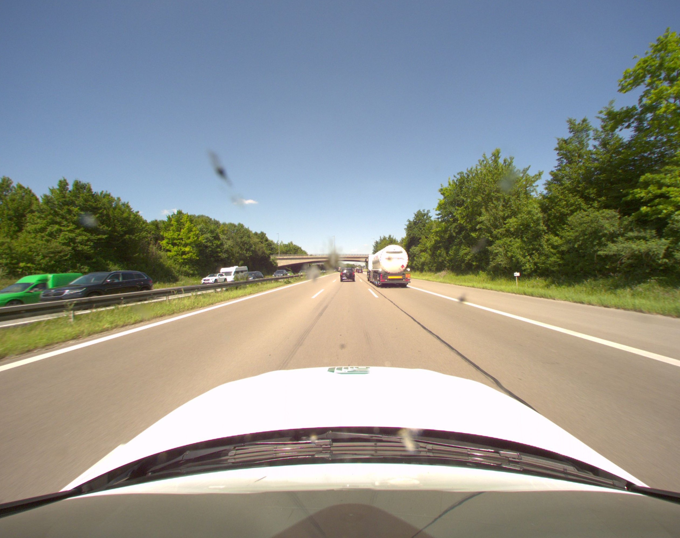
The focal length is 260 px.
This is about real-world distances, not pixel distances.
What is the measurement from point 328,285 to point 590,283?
17883mm

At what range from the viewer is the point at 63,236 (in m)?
28.5

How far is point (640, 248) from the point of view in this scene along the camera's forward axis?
11152 millimetres

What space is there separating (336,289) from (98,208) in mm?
34260

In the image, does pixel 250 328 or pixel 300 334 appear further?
pixel 250 328

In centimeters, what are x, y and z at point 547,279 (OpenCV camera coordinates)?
(1429, 68, 1765)

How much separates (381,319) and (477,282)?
16.1m

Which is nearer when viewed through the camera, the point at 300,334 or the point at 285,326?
the point at 300,334

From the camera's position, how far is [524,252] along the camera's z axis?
19633mm

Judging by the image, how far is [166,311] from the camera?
30.9 ft

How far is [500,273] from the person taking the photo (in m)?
24.0

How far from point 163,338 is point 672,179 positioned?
20030 mm

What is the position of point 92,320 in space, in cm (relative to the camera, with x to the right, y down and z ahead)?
(-677, 140, 730)

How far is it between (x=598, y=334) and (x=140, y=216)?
159ft

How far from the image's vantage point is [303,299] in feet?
43.6

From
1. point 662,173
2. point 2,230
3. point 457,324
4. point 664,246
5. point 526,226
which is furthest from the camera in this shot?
point 2,230

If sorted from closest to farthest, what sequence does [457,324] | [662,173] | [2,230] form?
[457,324], [662,173], [2,230]

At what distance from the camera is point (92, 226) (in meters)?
32.3

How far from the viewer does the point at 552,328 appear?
6287mm

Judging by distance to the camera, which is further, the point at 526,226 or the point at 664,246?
the point at 526,226

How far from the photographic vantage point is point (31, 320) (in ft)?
23.5

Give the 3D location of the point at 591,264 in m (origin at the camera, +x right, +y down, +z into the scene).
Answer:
(15.75, -0.31, 16.01)

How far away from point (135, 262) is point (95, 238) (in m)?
6.36
